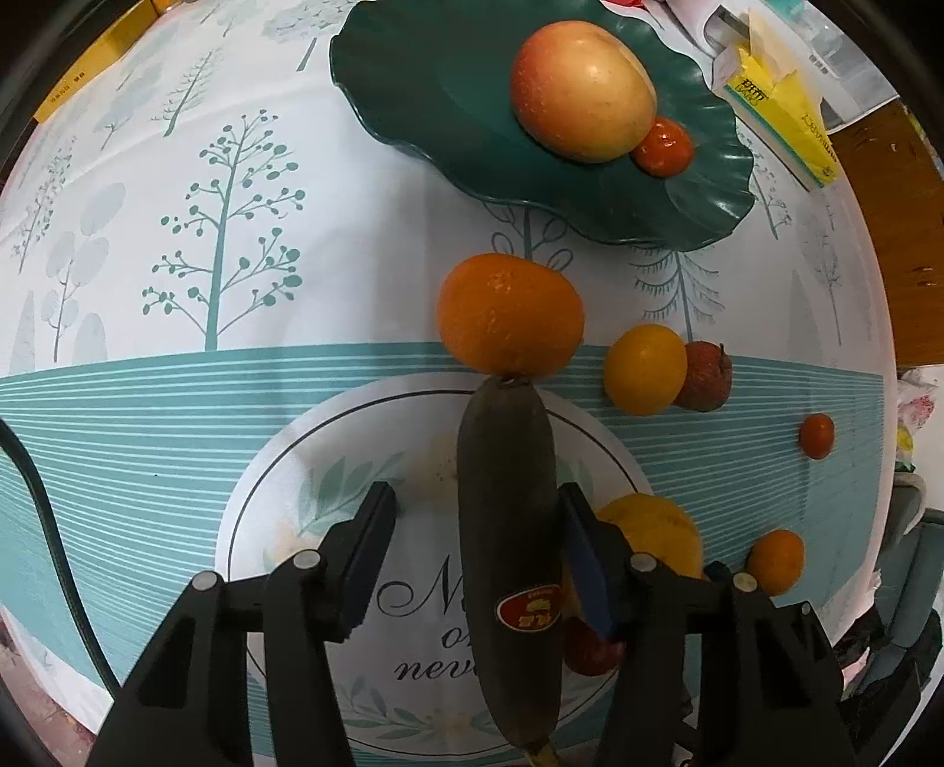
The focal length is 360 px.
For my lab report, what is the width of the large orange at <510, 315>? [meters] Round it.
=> 0.04 meters.
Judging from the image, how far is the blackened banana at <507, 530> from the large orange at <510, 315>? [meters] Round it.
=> 0.06 meters.
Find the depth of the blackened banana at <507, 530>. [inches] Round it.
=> 4 inches.
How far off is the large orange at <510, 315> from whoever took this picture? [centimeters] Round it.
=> 9 centimeters.
